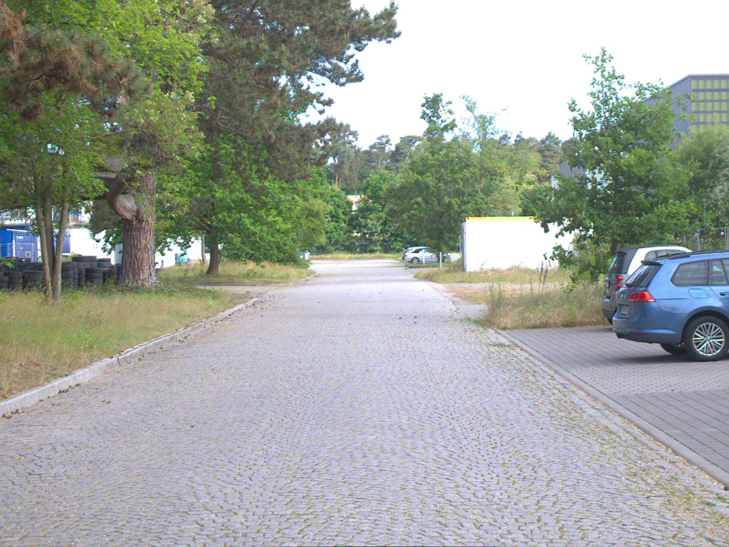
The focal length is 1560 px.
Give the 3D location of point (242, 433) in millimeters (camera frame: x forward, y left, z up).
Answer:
(13468, 1055, -1366)

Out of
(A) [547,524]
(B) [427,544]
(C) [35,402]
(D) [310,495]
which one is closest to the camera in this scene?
(B) [427,544]

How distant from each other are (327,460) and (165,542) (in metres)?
3.30

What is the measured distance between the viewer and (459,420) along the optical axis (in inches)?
561

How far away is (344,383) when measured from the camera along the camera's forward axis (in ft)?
59.5

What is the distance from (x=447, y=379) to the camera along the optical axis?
18.9 metres

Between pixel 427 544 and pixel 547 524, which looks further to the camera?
pixel 547 524

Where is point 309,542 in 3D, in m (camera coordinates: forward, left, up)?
(8.34, 0.29, -1.43)

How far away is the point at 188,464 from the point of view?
37.7ft

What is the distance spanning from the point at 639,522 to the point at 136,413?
295 inches

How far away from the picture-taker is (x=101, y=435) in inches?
537

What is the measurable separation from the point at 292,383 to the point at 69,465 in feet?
22.7

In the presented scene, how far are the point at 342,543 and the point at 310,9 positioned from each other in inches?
1146

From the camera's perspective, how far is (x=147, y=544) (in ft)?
27.2

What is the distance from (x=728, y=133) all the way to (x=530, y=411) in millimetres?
57290

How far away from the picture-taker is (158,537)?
331 inches

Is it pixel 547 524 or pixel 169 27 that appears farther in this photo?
pixel 169 27

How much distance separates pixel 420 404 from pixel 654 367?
249 inches

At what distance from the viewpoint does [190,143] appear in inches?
1332

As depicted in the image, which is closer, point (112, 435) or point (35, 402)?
point (112, 435)

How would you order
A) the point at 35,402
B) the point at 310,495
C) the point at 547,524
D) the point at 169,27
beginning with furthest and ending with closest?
the point at 169,27 > the point at 35,402 > the point at 310,495 > the point at 547,524

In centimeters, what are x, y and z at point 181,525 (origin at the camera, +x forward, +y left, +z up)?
(875, 102, -140)

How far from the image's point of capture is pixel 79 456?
11942 mm
